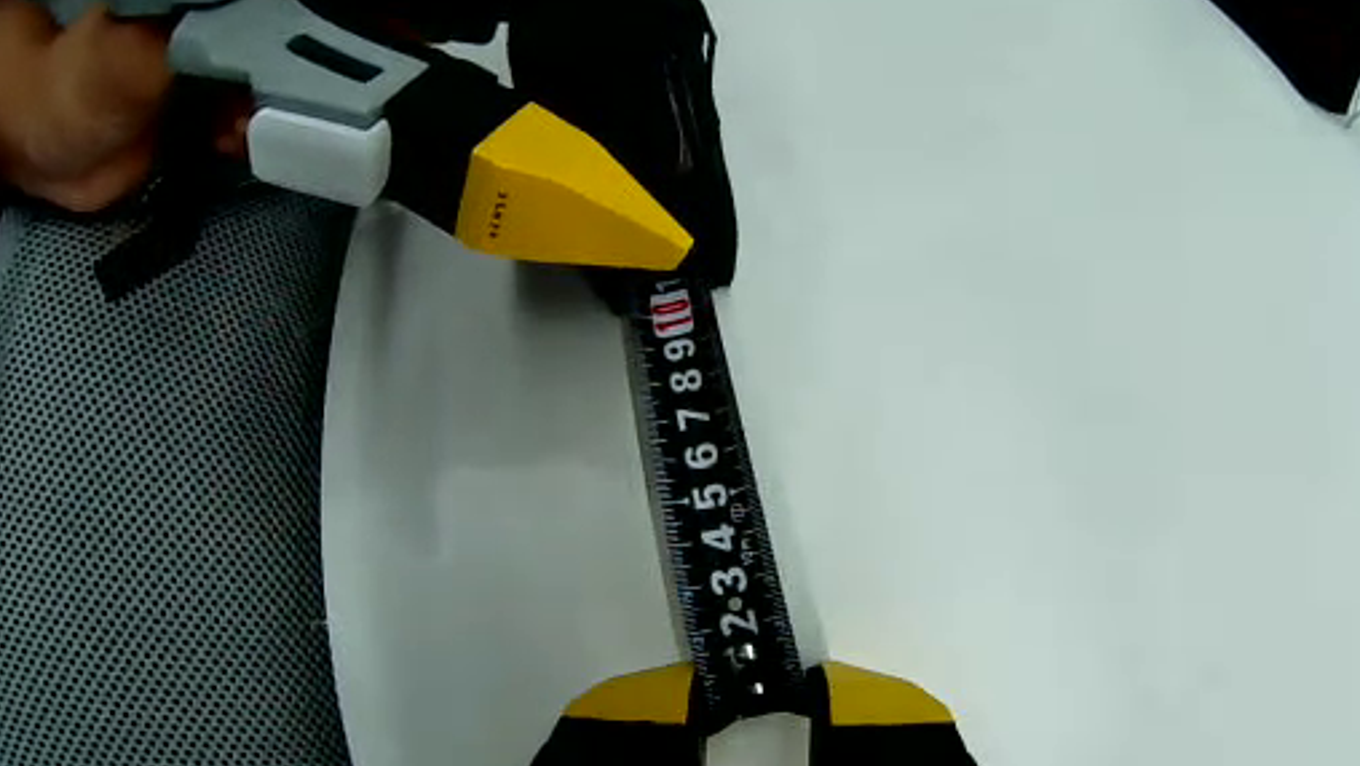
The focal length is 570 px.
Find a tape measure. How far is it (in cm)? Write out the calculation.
Location: (708, 507)
Edges: (655, 513), (757, 488)
Size in the image = sqrt((757 - 655)^2 + (513 - 488)^2) = 105 px
Physical size ≈ 2.2 cm
Distance = focal length * physical size / size in the image = 570 * 2.2 / 105 = 11.9 cm
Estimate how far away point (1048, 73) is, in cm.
20.3
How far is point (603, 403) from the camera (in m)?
0.158
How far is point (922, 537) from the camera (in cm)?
14.0
